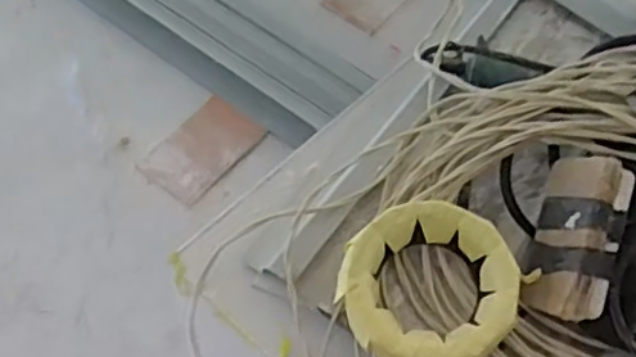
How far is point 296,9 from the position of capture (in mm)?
1885

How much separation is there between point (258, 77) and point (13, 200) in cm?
62.1

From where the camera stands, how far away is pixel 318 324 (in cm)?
59.1

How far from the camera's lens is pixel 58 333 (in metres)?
1.450

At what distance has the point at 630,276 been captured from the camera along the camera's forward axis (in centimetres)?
56.6

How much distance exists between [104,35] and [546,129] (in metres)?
1.464

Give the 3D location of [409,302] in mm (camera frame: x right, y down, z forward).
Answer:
(69, 96, 592)

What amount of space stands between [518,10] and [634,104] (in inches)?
8.99

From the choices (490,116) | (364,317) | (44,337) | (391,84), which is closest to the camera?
(364,317)

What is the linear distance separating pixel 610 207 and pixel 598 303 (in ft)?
0.232

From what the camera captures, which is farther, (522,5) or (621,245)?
(522,5)

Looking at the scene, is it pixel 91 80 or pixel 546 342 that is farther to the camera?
pixel 91 80

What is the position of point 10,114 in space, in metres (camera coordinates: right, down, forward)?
(-0.733, -0.153, 1.749)

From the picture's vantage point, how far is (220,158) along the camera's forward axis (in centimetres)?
167.4

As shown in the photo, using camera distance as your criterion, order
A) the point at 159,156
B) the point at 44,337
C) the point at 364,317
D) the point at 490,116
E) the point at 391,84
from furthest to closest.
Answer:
the point at 159,156 → the point at 44,337 → the point at 391,84 → the point at 490,116 → the point at 364,317

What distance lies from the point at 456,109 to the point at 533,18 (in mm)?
186

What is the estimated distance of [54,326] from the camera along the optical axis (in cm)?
145.5

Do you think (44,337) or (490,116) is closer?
(490,116)

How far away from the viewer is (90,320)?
1.466 m

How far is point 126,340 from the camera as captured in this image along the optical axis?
4.720ft

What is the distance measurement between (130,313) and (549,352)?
3.462ft

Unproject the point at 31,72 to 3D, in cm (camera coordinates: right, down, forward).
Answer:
(-70.4, -26.2, 181.0)

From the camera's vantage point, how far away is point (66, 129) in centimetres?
171.7
